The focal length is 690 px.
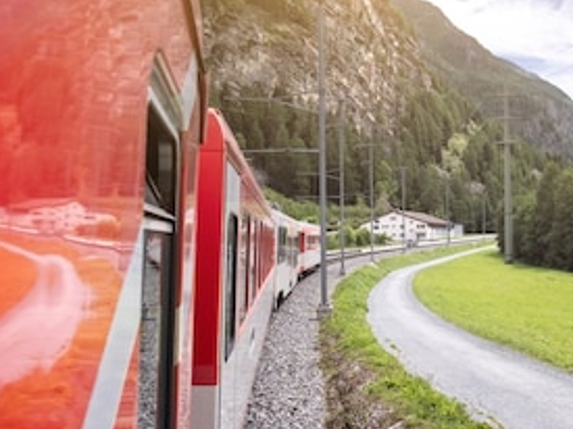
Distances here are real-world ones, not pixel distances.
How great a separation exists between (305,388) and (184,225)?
10397 millimetres

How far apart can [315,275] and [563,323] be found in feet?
63.1

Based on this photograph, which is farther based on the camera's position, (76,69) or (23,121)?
(76,69)

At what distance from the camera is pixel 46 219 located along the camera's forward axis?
112 centimetres

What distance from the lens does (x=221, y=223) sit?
15.3 feet

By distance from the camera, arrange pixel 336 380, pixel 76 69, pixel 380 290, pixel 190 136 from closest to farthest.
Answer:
pixel 76 69, pixel 190 136, pixel 336 380, pixel 380 290

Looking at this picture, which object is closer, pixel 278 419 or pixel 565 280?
pixel 278 419

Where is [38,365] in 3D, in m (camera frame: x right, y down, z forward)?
(-0.34, 0.22, 1.06)

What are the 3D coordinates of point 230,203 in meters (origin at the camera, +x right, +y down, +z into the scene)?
(-0.37, -0.08, 5.08)

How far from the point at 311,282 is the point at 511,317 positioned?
1421cm

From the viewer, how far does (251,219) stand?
344 inches

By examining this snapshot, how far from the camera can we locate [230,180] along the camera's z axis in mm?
5105

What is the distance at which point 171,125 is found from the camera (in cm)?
262

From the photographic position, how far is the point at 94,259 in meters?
1.34

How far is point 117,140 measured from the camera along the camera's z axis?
154cm

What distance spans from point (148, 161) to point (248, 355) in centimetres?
614

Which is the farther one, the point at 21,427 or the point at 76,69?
the point at 76,69

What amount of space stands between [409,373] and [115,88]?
464 inches

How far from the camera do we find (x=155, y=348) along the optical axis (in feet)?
9.10

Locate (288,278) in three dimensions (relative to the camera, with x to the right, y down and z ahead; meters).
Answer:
(0.17, 2.34, 25.37)

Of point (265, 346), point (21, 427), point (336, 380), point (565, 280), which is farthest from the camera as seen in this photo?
point (565, 280)

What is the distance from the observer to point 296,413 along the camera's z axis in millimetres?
11282

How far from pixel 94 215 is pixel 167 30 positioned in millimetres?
1000
